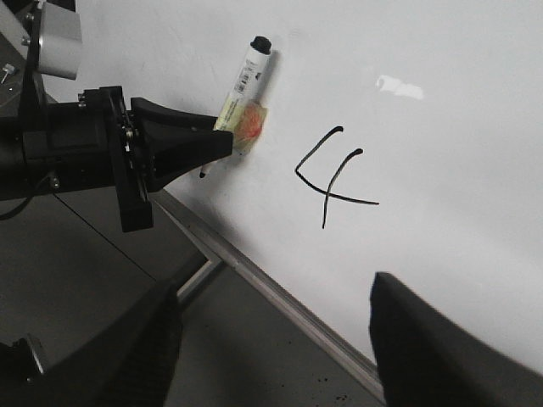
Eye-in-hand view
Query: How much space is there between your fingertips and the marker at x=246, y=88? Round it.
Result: 23 centimetres
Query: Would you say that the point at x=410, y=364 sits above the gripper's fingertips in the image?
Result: no
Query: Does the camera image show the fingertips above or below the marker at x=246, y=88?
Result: below
